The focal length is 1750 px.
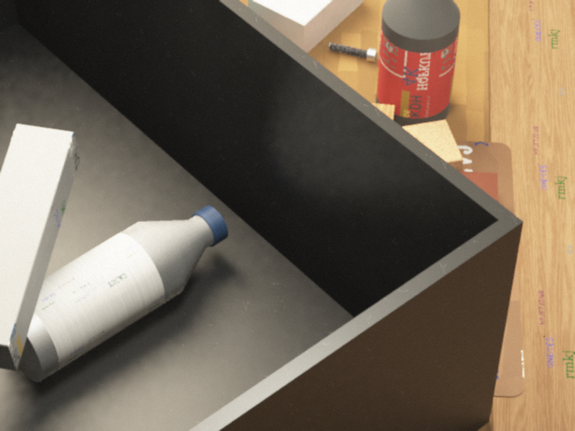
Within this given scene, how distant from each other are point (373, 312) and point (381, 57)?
438mm

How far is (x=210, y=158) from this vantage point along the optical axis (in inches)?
55.77

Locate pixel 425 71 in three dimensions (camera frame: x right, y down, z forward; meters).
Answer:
(0.115, -0.120, 1.453)

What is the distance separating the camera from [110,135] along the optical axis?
149.0cm

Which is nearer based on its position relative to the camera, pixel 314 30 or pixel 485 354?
pixel 485 354

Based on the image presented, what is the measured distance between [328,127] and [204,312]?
7.92 inches

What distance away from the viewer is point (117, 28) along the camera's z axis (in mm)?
1433

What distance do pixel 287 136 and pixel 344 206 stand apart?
6.9cm

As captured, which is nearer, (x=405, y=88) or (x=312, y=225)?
(x=312, y=225)

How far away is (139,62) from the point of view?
1.43 m

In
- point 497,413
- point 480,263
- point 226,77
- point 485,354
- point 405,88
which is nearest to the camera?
point 480,263

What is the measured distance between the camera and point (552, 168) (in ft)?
8.20

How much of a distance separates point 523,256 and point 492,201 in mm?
1254

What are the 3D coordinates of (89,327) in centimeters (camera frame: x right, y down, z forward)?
(-14.6, 8.3, 129.1)

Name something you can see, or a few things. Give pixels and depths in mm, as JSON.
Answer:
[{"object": "box", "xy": [30, 225], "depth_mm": 1266}]

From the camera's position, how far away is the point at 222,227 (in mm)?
1367

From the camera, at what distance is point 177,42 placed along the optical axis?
1363 mm

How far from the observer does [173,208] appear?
4.703 ft
